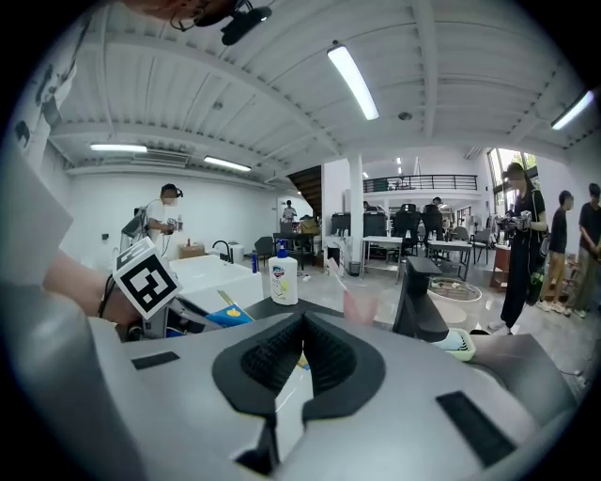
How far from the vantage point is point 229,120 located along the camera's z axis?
198.6 cm

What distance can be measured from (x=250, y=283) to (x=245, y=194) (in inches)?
171.05

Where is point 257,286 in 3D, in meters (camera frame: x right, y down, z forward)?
(-0.475, 0.456, 1.409)

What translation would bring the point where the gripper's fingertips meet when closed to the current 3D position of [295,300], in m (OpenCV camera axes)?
(-0.018, 0.128, 0.319)

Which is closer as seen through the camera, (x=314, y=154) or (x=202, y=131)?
(x=202, y=131)

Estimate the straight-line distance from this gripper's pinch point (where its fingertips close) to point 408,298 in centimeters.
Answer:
23.5

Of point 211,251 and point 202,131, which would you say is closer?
point 202,131

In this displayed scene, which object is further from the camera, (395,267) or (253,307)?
(395,267)

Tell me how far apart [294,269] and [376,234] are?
10.567ft

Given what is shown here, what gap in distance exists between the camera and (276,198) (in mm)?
5730

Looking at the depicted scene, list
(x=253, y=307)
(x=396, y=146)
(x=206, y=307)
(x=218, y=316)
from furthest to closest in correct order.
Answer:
(x=396, y=146) > (x=206, y=307) > (x=253, y=307) > (x=218, y=316)

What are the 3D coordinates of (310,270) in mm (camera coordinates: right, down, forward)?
(178, 703, 3551)

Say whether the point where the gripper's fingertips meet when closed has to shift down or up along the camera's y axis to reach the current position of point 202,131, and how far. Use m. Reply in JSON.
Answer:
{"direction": "up", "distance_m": 2.307}

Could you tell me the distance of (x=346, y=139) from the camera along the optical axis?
282.0 cm

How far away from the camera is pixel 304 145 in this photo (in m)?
3.116

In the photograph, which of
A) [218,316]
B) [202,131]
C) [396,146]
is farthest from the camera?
[396,146]

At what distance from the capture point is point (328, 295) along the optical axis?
225.6cm

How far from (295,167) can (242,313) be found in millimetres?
4372

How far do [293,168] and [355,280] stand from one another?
138.39 inches

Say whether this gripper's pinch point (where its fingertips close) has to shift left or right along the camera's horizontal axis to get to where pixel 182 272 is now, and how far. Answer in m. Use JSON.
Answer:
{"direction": "left", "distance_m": 1.385}

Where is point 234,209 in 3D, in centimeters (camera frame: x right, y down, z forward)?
(-237.7, -114.9, 454.8)

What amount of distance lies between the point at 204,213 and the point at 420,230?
5886 millimetres

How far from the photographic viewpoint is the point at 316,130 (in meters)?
2.327

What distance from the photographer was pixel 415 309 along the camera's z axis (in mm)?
183

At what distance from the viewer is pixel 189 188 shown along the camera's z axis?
3.358 meters

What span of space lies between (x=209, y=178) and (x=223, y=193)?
0.618 meters

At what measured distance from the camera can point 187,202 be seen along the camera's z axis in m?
3.370
